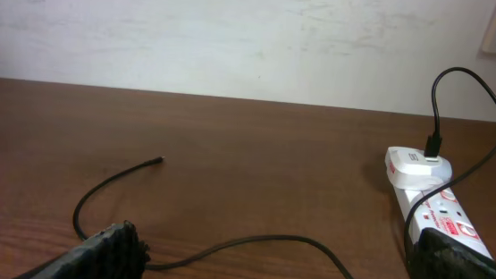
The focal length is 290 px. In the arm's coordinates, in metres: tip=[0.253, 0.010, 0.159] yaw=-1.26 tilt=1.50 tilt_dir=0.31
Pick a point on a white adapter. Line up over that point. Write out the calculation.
White adapter: at (418, 174)
Spot straight below the gripper: below the picture
Offset right in the picture: about 0.168 m
Offset up in the picture: about 0.210 m
Picture right, in the arm's axes = (cos(yaw), sin(yaw)) = (cos(-1.26), sin(-1.26)) = (0.306, -0.952)
Picture up, in the arm's axes = (-sin(yaw), cos(yaw)) = (0.952, 0.306)
Move = offset right * picture right + offset up * picture up = 0.168 * (0.306, -0.952) + 0.210 * (0.952, 0.306) = (0.251, -0.096) m
Goal = tip + move = (0.253, 0.010) + (0.251, -0.096) = (0.504, -0.086) m
Length of the move = sqrt(0.251^2 + (-0.096)^2) = 0.269 m
Already lined up (within 0.02 m)? 0.269 >= 0.02, so no
